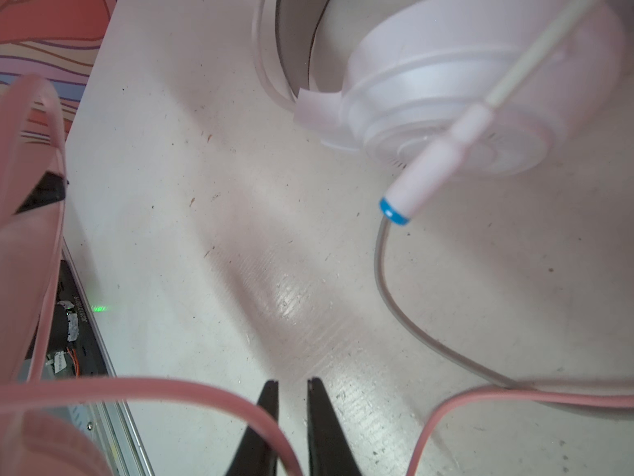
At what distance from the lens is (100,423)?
33.2cm

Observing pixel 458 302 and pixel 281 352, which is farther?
pixel 281 352

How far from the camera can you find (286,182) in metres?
0.228

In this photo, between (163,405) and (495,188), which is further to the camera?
(163,405)

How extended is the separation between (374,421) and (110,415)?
34.2 centimetres

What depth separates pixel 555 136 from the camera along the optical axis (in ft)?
0.353

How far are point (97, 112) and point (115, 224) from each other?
0.174 metres

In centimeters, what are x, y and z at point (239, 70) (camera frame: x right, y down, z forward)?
(-7.5, -15.1, 25.8)

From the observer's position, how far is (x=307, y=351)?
211 mm

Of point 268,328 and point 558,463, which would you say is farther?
point 268,328

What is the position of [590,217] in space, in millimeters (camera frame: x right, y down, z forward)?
(134, -10, 148)

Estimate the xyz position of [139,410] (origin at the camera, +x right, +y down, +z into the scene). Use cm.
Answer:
(-20.5, 18.6, 30.1)

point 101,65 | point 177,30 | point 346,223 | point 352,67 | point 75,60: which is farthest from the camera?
point 75,60

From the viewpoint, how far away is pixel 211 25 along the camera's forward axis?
0.279 m

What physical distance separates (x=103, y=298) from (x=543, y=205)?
46.2cm

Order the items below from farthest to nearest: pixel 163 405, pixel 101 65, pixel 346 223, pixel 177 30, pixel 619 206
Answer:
pixel 101 65 > pixel 177 30 > pixel 163 405 > pixel 346 223 > pixel 619 206

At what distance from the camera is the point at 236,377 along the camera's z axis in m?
0.240

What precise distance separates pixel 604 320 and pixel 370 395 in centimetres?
12.7

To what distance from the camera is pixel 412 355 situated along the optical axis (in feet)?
0.590

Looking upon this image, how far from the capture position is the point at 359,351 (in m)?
0.194

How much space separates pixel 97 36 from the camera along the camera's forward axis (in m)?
0.427

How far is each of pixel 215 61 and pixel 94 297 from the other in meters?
0.336

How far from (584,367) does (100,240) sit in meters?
0.485
